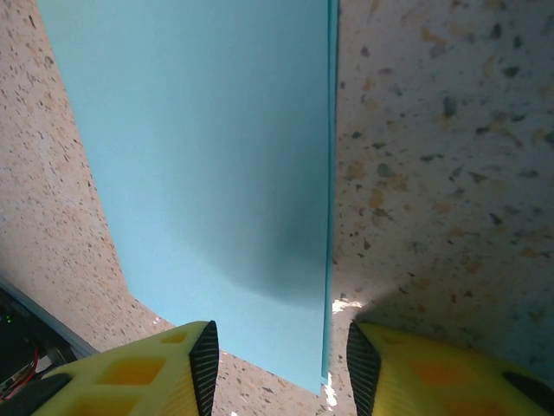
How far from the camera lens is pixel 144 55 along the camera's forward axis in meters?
0.087

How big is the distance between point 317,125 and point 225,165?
3.1 cm

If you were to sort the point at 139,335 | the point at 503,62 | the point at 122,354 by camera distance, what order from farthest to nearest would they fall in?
the point at 139,335
the point at 122,354
the point at 503,62

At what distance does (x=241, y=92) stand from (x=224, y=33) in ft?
0.040

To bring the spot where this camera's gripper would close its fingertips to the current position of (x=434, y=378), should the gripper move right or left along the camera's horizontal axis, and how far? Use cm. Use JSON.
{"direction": "right", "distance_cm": 2.8}

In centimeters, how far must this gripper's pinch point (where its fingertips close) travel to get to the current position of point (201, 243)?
4.2

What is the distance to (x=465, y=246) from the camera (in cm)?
6.3

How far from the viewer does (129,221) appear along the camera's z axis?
137mm

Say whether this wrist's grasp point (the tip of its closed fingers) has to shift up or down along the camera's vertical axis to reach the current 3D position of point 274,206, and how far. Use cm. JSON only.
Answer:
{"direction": "up", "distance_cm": 3.6}

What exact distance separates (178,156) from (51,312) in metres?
0.319

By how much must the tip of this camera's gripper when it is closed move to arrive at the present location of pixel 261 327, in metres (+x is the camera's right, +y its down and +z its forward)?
(-0.007, 0.006, 0.025)

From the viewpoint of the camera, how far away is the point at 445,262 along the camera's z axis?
6.7 centimetres

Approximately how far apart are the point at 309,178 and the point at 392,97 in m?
0.025

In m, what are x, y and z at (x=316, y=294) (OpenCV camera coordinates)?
(0.011, 0.023, 0.093)

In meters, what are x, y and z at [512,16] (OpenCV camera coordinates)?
(0.031, -0.026, 0.045)

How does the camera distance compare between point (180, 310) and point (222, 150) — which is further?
point (180, 310)

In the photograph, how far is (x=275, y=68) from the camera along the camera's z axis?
68 mm

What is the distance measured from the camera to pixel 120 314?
20.2 centimetres

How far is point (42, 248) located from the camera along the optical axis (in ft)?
0.765

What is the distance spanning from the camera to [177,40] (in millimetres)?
78

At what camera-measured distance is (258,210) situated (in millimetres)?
90

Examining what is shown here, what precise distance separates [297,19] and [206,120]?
1.38 inches

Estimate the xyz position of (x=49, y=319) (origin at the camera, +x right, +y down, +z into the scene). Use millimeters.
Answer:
(-241, 114, 353)

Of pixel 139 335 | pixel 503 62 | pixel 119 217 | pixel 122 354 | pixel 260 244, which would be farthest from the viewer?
pixel 139 335

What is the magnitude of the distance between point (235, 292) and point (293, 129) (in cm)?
6.6

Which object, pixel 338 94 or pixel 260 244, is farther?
pixel 260 244
